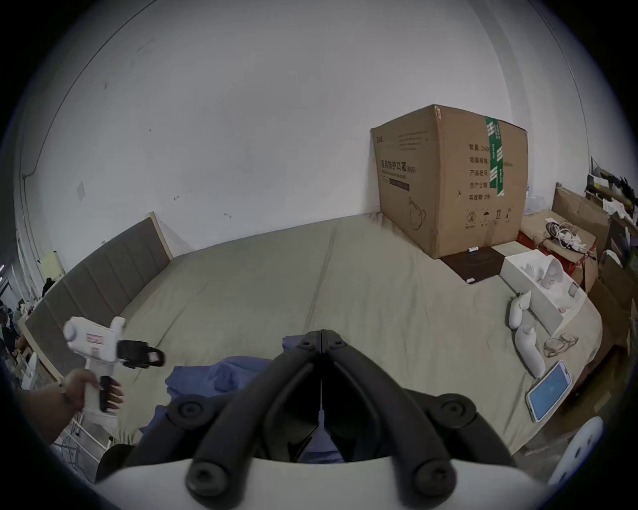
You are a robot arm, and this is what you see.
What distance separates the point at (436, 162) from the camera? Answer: 17.4 inches.
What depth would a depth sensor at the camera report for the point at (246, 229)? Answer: 43.6 inches.
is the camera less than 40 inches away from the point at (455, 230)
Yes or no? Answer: Yes.
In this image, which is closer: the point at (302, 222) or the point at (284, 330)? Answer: The point at (284, 330).
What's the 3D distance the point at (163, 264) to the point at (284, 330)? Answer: 46.1 inches.
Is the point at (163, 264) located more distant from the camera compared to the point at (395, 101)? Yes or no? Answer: Yes.
